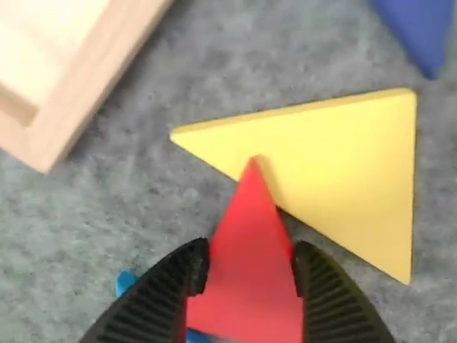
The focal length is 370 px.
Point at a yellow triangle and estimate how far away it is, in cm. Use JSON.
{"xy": [337, 156], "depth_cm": 11.3}
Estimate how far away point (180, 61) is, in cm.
10.5
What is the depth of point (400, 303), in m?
0.143
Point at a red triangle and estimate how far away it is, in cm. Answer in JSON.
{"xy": [249, 304], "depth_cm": 12.8}
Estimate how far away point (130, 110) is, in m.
0.110
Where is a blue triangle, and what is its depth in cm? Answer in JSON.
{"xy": [420, 23], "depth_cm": 9.8}
